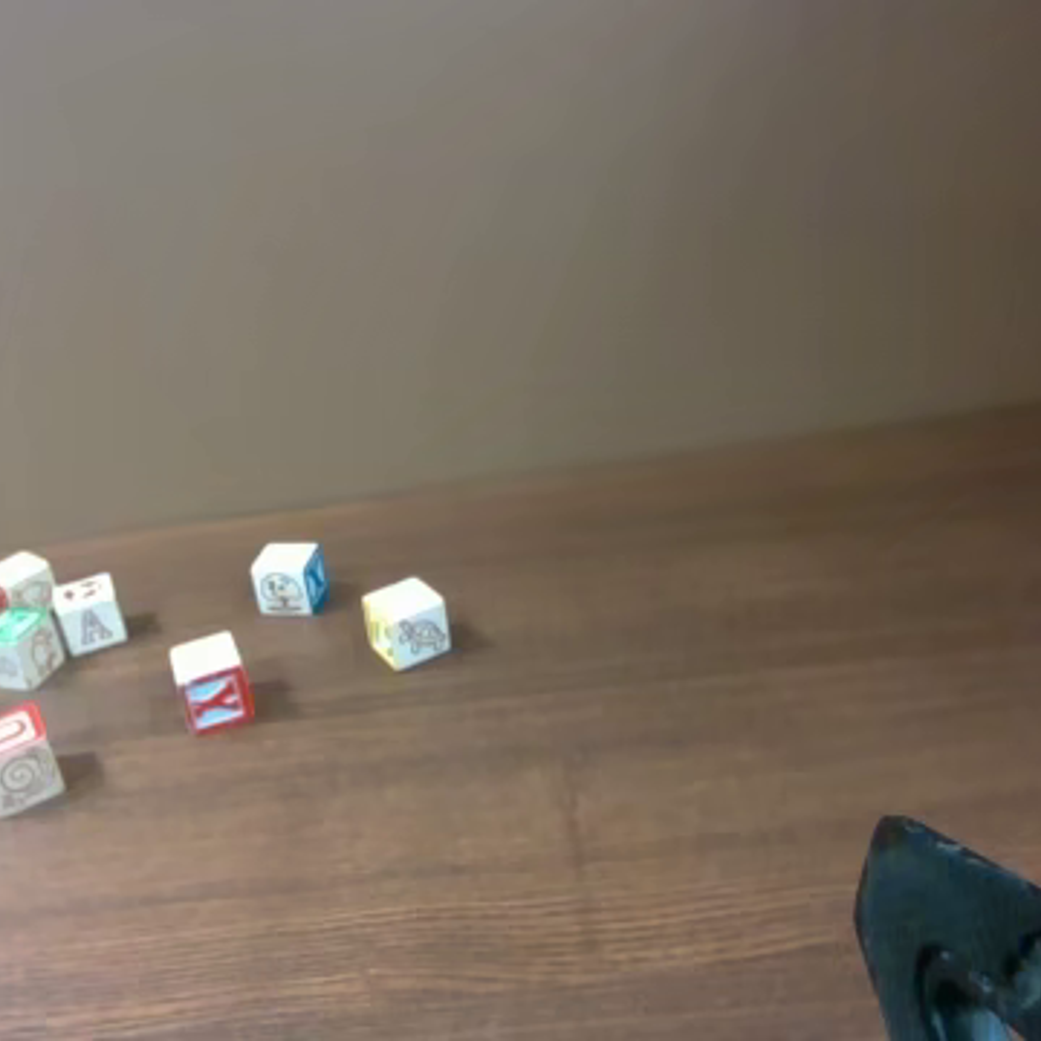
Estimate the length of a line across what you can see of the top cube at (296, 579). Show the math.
Physical span ≈ 3.9 cm
Edge pixels: (253, 579), (325, 579)
Span in the image = 325 - 253 = 72 px
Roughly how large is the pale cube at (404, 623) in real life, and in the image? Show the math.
Physical span ≈ 4.1 cm
Edge pixels: (368, 637), (444, 610)
Span in the image = sqrt((444 - 368)^2 + (637 - 610)^2) = 81 px
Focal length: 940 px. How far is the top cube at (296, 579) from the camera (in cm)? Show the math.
Depth = focal length * physical span / span in the image = 940 * 3.9 / 72 = 50.9 cm
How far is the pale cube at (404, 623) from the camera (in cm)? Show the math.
Depth = focal length * physical span / span in the image = 940 * 4.1 / 81 = 47.6 cm
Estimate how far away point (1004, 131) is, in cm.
56.0
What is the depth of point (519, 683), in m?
0.43
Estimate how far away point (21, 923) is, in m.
0.34
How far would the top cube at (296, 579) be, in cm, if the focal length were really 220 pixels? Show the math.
Depth = focal length * physical span / span in the image = 220 * 3.9 / 72 = 11.9 cm
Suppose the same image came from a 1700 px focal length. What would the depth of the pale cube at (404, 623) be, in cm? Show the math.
Depth = focal length * physical span / span in the image = 1700 * 4.1 / 81 = 86.0 cm
